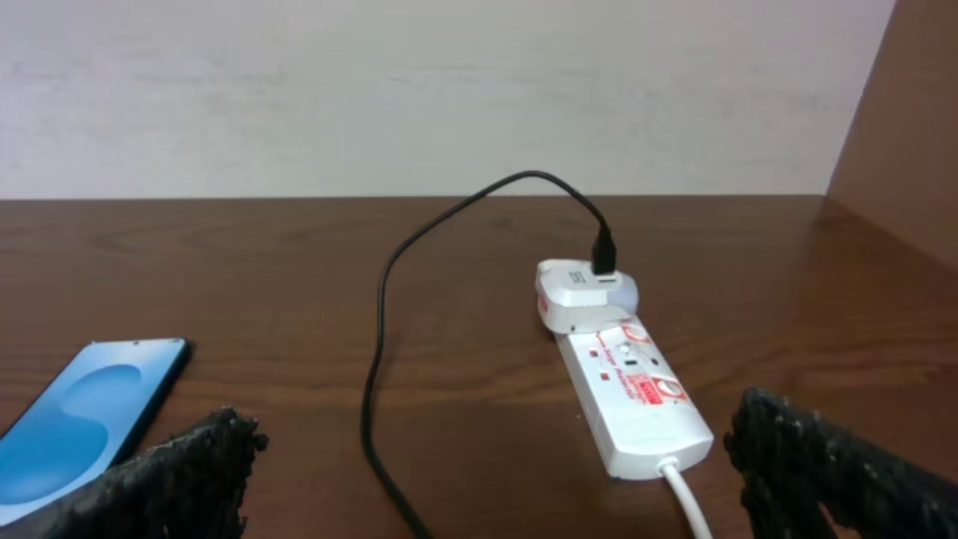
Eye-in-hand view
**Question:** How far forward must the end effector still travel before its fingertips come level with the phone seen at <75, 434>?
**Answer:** about 14.0cm

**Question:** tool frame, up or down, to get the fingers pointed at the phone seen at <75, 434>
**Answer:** down

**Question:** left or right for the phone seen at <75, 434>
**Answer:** left

